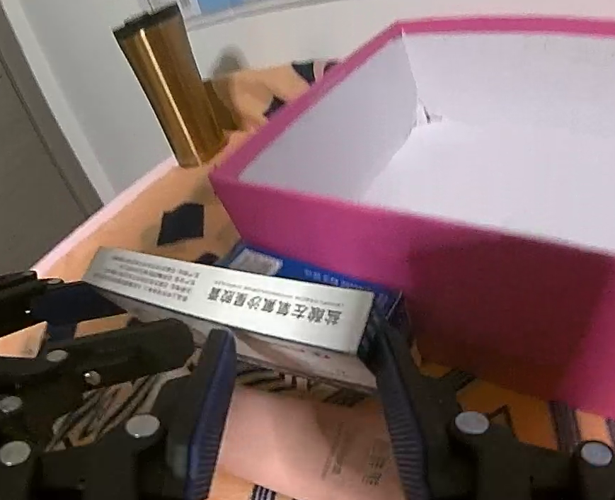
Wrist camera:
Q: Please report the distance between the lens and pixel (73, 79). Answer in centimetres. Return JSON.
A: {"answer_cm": 107.1}
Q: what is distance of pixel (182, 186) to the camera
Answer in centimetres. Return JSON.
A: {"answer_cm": 48.5}
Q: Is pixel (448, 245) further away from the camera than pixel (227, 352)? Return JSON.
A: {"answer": true}
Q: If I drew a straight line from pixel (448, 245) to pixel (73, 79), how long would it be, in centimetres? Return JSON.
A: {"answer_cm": 127.4}
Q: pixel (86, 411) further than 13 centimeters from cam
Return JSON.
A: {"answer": true}
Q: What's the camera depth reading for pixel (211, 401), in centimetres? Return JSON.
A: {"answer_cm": 8.8}
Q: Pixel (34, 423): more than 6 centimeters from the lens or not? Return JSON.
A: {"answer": true}
